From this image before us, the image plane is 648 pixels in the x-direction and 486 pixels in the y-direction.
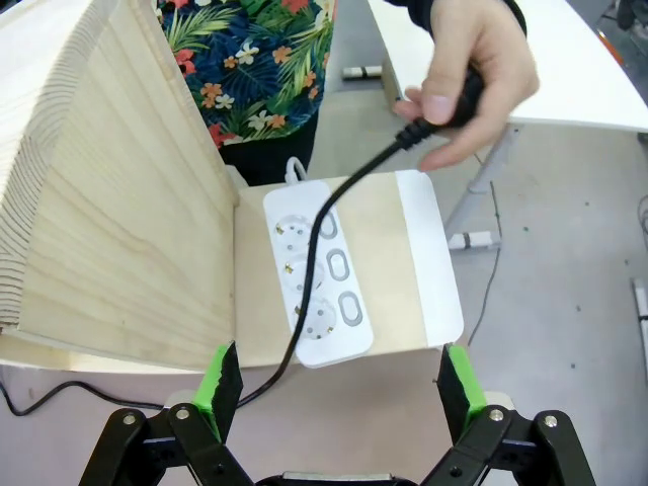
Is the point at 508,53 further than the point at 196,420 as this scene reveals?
Yes

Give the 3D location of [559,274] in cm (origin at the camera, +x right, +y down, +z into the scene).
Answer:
(97.9, 9.8, 131.7)

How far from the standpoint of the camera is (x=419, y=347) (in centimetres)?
34.1

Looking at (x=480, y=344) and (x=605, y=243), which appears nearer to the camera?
(x=480, y=344)

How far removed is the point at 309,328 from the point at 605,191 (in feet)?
6.16

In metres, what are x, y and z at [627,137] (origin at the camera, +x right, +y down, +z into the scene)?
(1.841, -0.696, 1.606)

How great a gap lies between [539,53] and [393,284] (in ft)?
2.03

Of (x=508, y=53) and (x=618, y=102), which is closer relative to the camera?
(x=508, y=53)

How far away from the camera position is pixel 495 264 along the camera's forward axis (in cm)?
134.3

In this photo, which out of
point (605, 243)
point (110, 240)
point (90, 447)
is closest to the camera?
point (110, 240)

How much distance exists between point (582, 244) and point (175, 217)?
168.9 centimetres

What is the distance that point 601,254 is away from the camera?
1342 millimetres

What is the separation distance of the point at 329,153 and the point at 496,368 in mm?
1114

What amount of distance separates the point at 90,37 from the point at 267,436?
385 mm

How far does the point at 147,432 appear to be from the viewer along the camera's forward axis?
0.09 m

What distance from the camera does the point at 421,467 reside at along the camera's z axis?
34.2 centimetres

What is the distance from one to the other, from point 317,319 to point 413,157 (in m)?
1.37

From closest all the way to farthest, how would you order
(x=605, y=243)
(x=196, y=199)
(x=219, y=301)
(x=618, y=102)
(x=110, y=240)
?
(x=110, y=240), (x=196, y=199), (x=219, y=301), (x=618, y=102), (x=605, y=243)

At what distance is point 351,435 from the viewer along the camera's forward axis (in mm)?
358

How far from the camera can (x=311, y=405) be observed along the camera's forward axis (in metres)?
0.37

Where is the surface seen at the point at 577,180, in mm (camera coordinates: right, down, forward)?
(1240, -347, 1480)

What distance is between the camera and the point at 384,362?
384 millimetres

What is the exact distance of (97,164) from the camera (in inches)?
5.46
